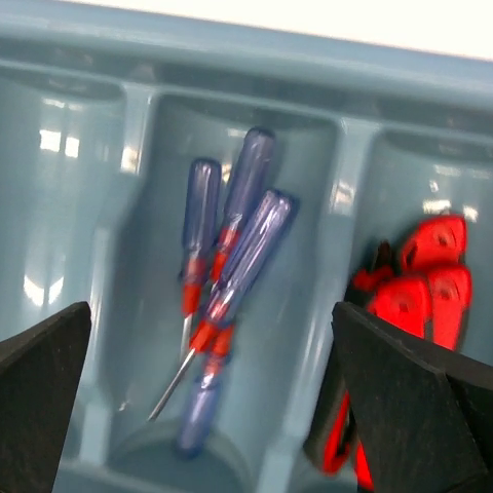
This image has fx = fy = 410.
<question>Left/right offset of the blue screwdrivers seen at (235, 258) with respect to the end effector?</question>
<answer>right 17 millimeters</answer>
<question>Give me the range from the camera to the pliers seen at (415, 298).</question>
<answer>about 217 millimeters</answer>
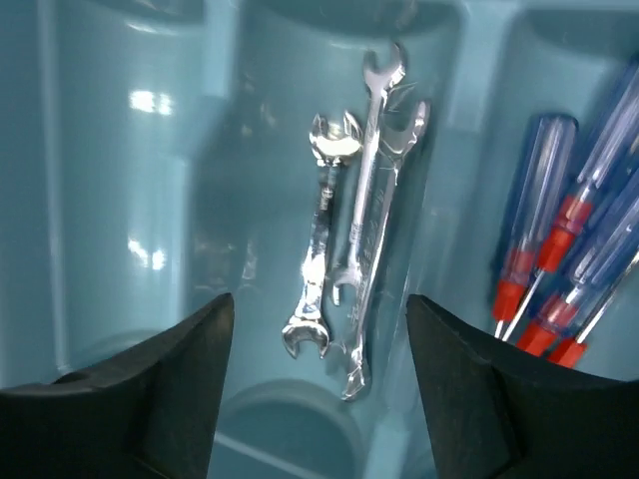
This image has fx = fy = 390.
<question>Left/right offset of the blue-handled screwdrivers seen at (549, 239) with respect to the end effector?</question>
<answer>right 114 millimeters</answer>
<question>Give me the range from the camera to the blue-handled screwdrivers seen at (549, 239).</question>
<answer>about 194 millimeters</answer>
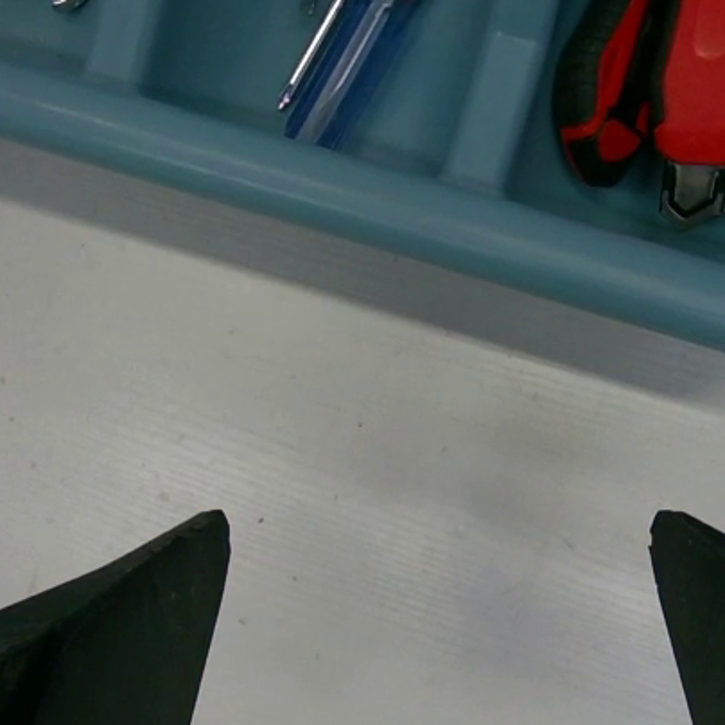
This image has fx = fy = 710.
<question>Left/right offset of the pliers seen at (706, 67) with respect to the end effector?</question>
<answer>right 84 millimeters</answer>
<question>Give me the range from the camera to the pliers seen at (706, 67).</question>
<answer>about 215 millimeters</answer>
